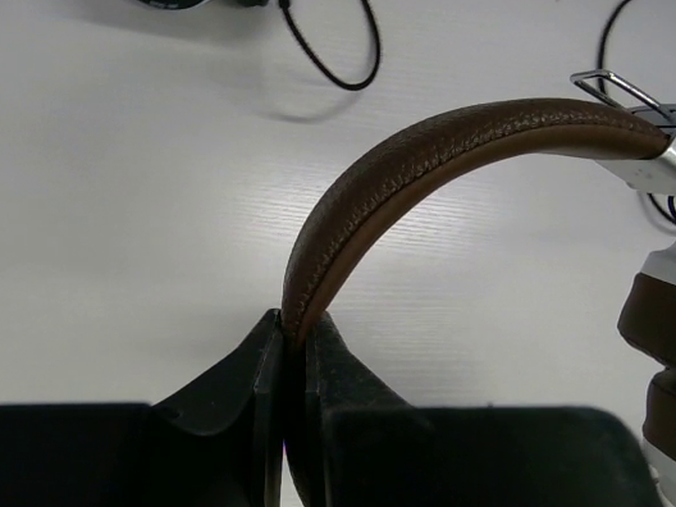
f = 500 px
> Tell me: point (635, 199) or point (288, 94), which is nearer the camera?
point (288, 94)
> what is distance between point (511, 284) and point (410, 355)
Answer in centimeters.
9.4
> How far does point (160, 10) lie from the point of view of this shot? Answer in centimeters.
33.1
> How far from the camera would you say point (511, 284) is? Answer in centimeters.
36.9
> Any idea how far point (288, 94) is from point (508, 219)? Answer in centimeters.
18.4
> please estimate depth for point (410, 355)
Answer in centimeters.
34.2
